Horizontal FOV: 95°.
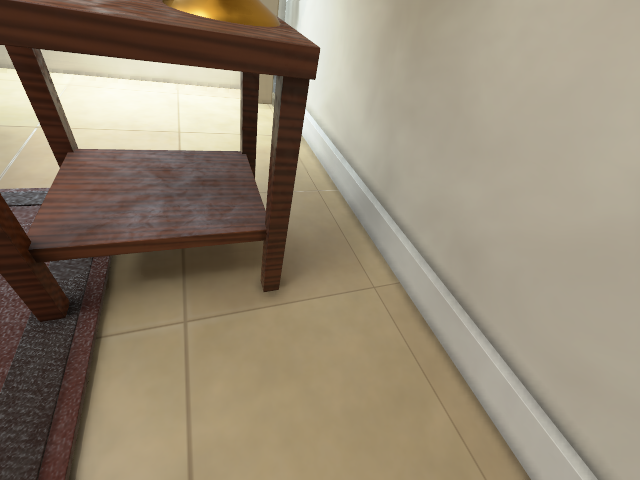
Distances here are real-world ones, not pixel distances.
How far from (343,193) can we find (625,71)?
0.999 m

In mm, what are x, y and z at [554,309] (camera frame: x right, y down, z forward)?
(503, 149, 626)

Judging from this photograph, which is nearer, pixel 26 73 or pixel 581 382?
pixel 581 382

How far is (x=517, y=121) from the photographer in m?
0.660

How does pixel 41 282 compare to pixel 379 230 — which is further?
pixel 379 230

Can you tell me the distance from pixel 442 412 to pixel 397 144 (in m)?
0.846

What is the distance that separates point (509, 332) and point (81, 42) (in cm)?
98.9

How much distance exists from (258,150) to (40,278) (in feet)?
3.802

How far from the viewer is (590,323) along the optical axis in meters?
0.569

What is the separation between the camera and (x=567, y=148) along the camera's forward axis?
1.890 ft

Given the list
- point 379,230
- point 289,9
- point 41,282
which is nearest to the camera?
point 41,282

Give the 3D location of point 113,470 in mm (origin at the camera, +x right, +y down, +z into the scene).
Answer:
(-391, 437, 553)

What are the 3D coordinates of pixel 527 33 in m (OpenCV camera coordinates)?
(0.443, -0.441, 0.623)

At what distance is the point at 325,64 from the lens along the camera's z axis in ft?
5.047

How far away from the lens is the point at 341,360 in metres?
0.798

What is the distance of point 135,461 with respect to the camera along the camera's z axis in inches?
22.38

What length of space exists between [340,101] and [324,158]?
0.289m

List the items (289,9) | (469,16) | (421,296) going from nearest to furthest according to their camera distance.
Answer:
1. (469,16)
2. (421,296)
3. (289,9)

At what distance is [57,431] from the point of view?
1.847 ft

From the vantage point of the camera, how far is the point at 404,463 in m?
0.649

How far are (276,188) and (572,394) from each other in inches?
30.24

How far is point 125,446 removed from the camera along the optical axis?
1.910 ft

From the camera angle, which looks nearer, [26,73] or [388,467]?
[388,467]
